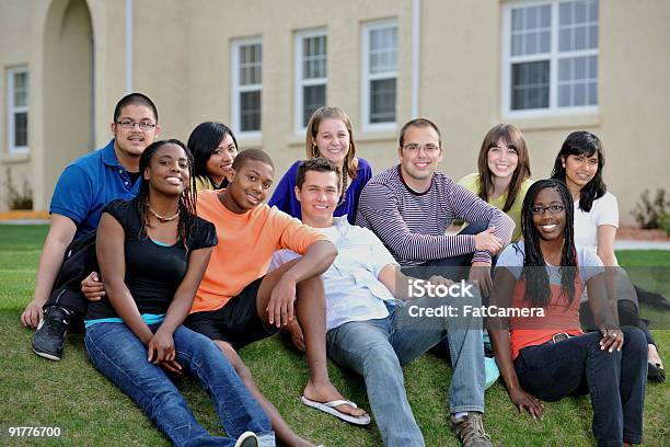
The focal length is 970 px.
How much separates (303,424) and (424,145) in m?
1.90

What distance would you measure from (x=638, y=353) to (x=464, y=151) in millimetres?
9740

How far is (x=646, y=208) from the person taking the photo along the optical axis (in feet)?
43.9

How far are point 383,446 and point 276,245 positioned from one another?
1179 mm

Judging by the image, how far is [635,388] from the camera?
4.97 m

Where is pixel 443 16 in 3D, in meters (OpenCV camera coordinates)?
(1.64, -3.10, 14.60)

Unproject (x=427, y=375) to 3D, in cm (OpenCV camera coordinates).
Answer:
(53, 86, 554)

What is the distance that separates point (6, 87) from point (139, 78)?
4.34 m

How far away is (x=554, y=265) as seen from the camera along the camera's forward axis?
542 cm

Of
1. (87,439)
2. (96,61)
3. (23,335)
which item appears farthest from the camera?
(96,61)

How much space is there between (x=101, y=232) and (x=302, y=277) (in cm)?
101

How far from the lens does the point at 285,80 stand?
16328 mm

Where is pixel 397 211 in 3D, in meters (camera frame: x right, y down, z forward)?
(0.38, -0.07, 5.82)

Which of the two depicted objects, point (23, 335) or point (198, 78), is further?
point (198, 78)

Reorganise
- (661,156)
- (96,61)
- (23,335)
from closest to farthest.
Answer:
(23,335), (661,156), (96,61)

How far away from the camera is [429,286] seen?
17.5 feet

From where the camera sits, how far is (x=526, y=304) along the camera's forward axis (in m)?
5.36

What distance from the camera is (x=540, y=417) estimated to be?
5.22 meters

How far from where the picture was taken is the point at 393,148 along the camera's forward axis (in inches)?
595

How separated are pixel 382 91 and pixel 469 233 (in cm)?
1002

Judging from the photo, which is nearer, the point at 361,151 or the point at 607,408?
the point at 607,408

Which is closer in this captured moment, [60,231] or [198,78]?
[60,231]

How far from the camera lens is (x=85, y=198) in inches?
210
